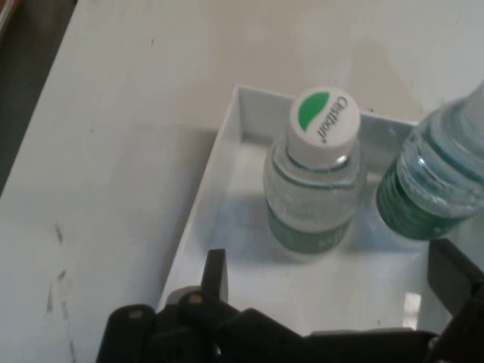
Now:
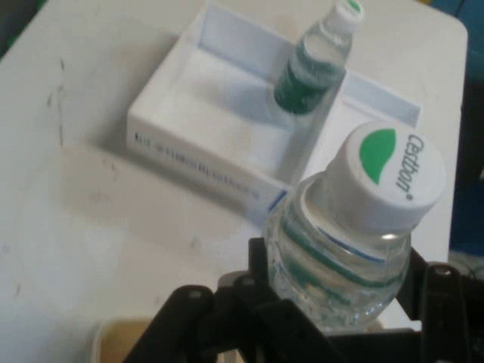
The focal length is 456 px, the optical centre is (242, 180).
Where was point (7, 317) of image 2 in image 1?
out of view
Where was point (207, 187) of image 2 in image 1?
out of view
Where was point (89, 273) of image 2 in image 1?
out of view
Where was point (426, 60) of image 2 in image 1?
out of view
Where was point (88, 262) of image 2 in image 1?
out of view
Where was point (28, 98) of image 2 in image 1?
[21, 308]
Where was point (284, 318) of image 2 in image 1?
on the gripper
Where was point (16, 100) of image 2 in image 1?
[6, 316]
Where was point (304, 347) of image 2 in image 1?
on the gripper
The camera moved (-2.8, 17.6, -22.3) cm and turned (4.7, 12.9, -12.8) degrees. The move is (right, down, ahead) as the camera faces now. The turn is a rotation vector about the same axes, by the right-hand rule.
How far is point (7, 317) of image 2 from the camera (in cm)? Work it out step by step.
In image 1: out of view, so can't triangulate
Depth by eye ≈ 43.9 cm
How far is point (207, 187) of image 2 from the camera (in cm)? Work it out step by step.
In image 1: out of view, so can't triangulate
Depth by eye ≈ 54.0 cm
